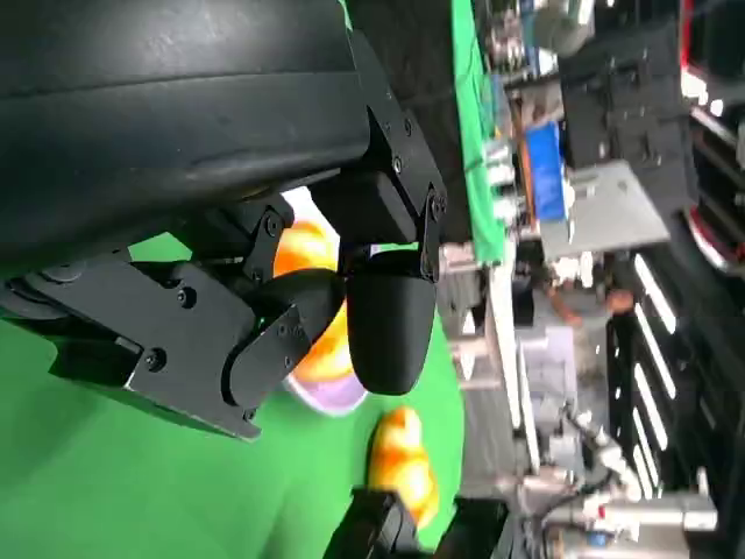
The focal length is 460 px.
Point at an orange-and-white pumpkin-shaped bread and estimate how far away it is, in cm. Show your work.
Position in the image: (399, 460)
Endpoints: (369, 478), (428, 462)
Apparent size = √((428 - 369)² + (478 - 462)²) = 61 px
True size ≈ 5.3 cm
Distance = focal length × true size / apparent size = 460 × 5.3 / 61 = 40.0 cm
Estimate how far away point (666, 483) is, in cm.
500.0
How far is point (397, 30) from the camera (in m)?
0.936
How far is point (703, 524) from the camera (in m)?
2.090
